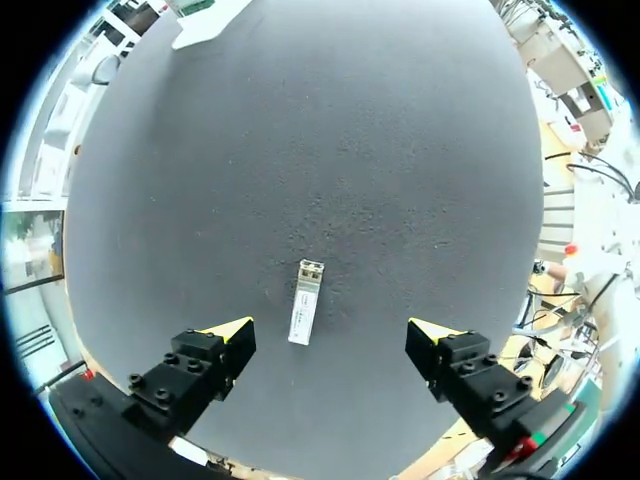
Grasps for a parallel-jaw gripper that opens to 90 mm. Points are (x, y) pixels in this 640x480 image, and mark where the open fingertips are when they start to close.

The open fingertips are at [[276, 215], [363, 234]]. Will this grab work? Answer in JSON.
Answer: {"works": false, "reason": "misses"}

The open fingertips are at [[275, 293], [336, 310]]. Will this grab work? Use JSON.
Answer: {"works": true}

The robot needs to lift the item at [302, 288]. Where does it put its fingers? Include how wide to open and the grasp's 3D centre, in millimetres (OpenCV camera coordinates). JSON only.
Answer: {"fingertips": [[278, 298], [332, 310]], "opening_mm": 36, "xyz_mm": [-16, 39, 132]}

